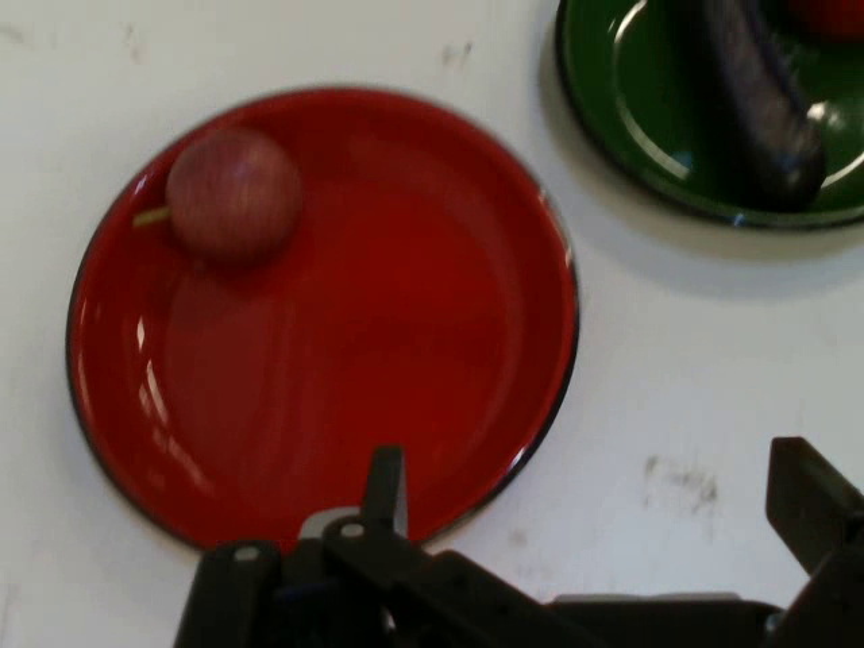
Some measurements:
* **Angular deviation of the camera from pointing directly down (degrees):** 21°
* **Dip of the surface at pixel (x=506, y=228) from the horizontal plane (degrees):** 47°
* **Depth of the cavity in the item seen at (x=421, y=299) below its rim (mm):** 33 millimeters
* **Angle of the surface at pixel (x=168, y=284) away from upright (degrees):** 65°
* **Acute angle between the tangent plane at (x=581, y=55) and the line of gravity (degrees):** 42°
